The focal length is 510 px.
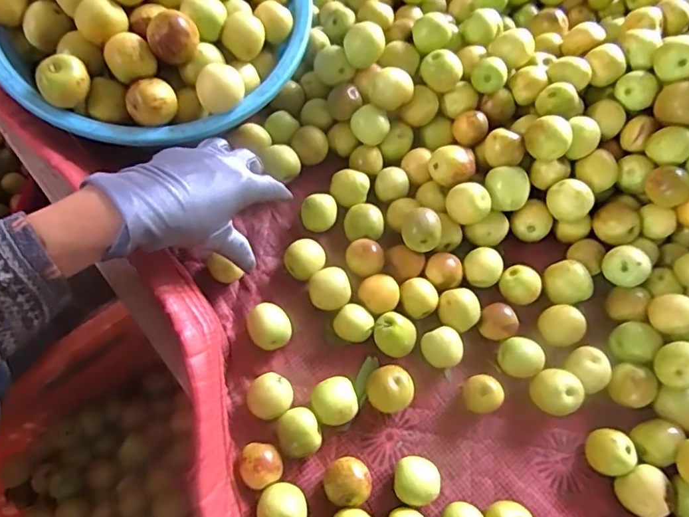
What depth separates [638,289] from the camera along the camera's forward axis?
44.8 centimetres

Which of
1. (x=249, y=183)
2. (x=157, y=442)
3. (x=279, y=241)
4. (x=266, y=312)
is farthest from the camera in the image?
(x=157, y=442)

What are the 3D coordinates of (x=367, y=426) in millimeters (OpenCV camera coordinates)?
(17, 131, 402)

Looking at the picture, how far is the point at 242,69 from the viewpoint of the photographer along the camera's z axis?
1.377 feet

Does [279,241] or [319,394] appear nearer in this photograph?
[319,394]

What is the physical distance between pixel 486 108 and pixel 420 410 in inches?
10.83

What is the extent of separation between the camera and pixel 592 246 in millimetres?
459

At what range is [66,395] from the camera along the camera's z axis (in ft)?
1.802

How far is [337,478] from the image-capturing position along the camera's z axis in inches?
14.36

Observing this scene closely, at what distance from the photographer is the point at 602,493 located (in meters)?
0.406

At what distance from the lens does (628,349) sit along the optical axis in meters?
0.430

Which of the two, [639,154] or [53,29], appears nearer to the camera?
[53,29]

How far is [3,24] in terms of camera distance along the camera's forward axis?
39.1 centimetres

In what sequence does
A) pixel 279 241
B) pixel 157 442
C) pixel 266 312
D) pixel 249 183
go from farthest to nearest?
pixel 157 442, pixel 279 241, pixel 266 312, pixel 249 183

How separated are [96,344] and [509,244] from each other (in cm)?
41.7

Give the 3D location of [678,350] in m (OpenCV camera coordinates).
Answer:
(0.251, 0.069, 0.402)

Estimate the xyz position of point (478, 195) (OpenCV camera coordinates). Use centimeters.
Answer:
(10.8, -5.1, 42.6)

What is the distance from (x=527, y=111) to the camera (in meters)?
0.481

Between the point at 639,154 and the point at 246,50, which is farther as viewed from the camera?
the point at 639,154

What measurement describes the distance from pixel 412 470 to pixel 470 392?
0.245ft

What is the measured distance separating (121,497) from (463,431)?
38.2 cm

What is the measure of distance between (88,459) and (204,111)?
1.413ft

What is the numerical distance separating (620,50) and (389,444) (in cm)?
39.2
